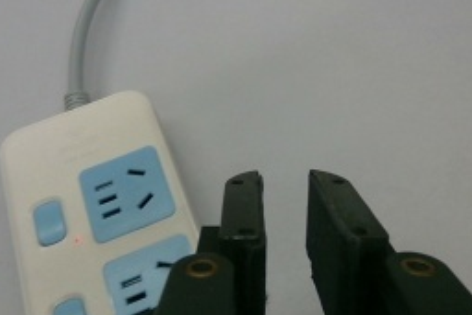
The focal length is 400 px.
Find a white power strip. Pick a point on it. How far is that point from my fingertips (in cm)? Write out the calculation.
Where the fingertips would meet: at (286, 203), depth ≈ 11.4 cm
White power strip: at (59, 164), depth ≈ 17.1 cm
Forward = object depth - fingertip depth = 17.1 - 11.4 = 5.7 cm
Right of the fingertips ≈ -9.2 cm
Down from the fingertips ≈ -1.3 cm
Straight-line distance = √(forward² + right² + down²) = √(5.7² + (-9.2)² + (-1.3)²) = 10.9 cm
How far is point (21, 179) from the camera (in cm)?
17.0
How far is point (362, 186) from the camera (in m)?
0.19
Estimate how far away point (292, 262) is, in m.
0.18
